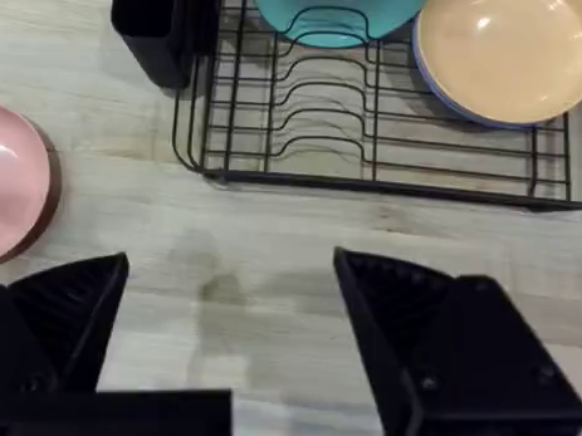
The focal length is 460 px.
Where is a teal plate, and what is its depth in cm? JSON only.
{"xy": [331, 19], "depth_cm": 48.3}
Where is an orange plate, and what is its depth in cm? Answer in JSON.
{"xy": [510, 55], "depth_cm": 46.5}
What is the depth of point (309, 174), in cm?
48.1
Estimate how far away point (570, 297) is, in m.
0.452
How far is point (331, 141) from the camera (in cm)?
48.7
